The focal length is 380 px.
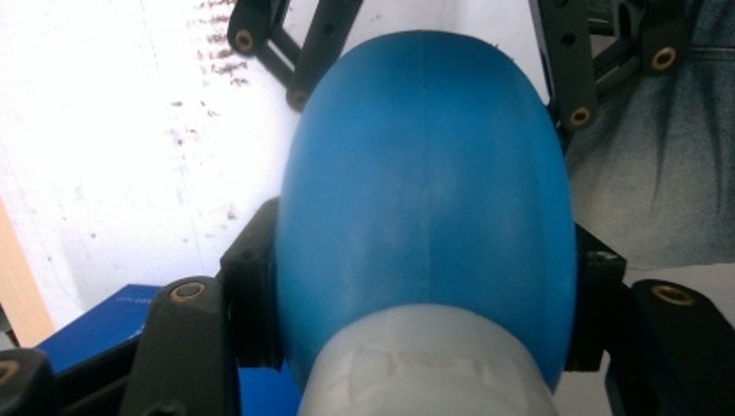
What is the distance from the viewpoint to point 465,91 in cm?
7.1

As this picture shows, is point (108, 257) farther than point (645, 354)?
Yes

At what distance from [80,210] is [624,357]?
0.437 m

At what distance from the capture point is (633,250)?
15.14 inches

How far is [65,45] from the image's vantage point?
30.3cm

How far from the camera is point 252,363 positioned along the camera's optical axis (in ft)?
0.260

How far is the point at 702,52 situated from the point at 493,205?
1.400 ft

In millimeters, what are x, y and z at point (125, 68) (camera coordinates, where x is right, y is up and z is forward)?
(-196, 113, 302)

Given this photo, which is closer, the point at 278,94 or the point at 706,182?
the point at 278,94

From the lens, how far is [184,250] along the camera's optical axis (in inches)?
14.07

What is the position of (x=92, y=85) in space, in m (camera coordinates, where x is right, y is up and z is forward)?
(-0.230, 0.102, 0.312)

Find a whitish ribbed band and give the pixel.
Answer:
[432, 371]

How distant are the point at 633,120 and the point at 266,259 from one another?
0.441m

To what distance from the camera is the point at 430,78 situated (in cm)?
7.2

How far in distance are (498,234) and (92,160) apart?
388 mm

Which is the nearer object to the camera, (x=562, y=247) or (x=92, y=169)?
(x=562, y=247)

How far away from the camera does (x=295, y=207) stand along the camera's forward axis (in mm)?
72

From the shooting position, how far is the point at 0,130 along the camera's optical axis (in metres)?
0.341
